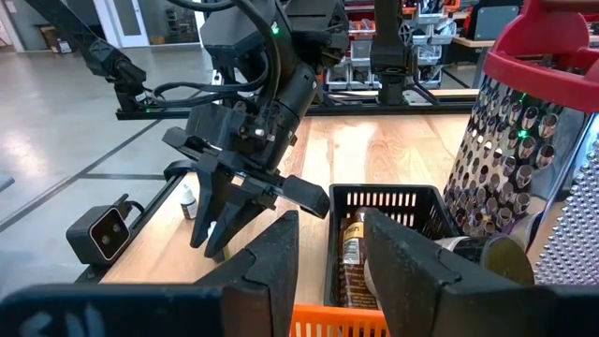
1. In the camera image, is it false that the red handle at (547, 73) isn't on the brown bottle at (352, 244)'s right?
yes
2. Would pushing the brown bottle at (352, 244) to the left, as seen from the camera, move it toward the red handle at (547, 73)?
no
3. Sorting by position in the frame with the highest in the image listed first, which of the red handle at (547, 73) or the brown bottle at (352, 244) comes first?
the red handle
